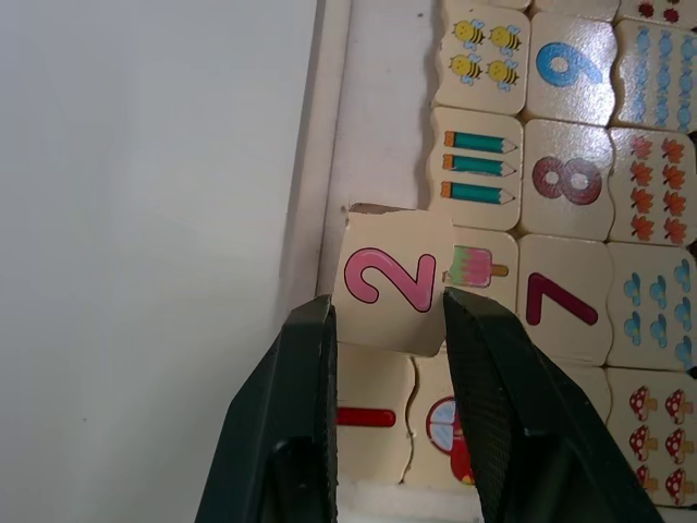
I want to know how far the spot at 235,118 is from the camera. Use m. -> 0.129
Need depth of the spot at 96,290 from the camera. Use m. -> 0.120
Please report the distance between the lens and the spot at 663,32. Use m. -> 0.135
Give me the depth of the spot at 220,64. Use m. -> 0.131
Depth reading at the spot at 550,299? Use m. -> 0.122
